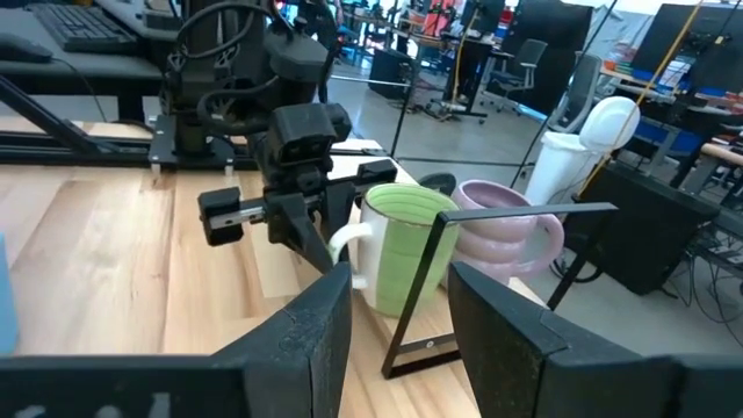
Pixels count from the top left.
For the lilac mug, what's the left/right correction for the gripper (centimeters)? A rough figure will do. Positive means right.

+11

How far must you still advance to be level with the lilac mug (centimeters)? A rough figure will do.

23

